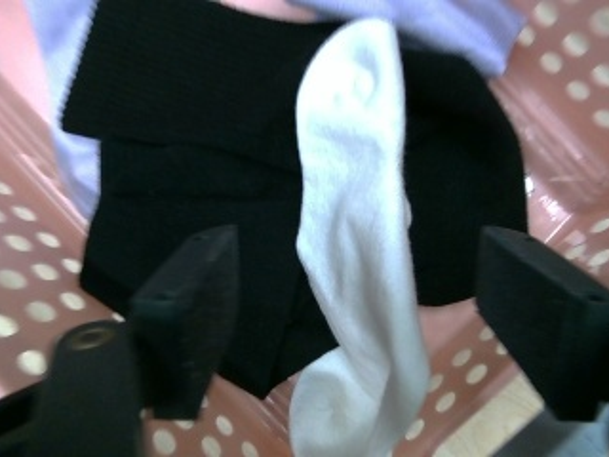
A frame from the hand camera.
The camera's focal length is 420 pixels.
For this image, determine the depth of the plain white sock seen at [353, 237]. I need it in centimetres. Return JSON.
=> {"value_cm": 13.8}
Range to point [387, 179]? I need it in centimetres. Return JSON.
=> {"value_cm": 12.8}
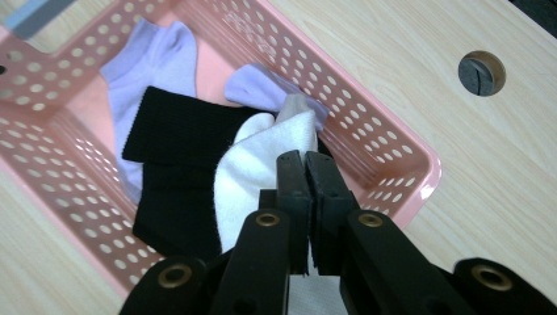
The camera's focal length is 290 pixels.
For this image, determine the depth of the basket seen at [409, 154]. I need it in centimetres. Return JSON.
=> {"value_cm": 21.0}
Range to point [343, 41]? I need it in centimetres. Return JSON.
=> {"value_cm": 29.2}
